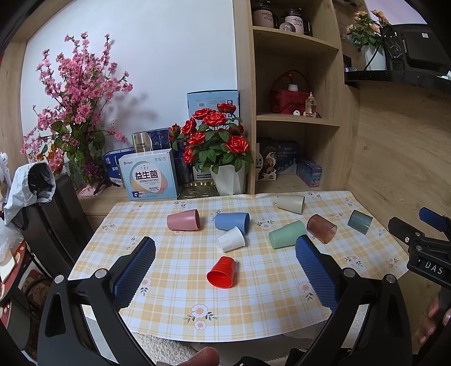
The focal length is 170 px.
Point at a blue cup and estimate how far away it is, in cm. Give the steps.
Location: (224, 221)
Edges: (214, 223), (249, 223)
Apparent size = 249 − 214 = 35 px
Real size ≈ 11.7 cm
Distance from the camera = focal length × real size / apparent size = 170 × 11.7 / 35 = 56.8 cm
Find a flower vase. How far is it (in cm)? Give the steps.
Location: (229, 182)
Edges: (214, 181), (244, 178)
Apparent size = √((244 − 214)² + (181 − 178)²) = 30 px
Real size ≈ 13.1 cm
Distance from the camera = focal length × real size / apparent size = 170 × 13.1 / 30 = 74.2 cm
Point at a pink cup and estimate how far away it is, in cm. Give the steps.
Location: (187, 220)
Edges: (182, 211), (184, 230)
Apparent size = √((184 − 182)² + (230 − 211)²) = 19 px
Real size ≈ 6.5 cm
Distance from the camera = focal length × real size / apparent size = 170 × 6.5 / 19 = 58.2 cm
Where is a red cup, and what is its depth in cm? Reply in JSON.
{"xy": [216, 275], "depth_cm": 39.5}
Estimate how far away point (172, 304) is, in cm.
33.2
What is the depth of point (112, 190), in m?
0.943
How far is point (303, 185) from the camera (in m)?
0.899
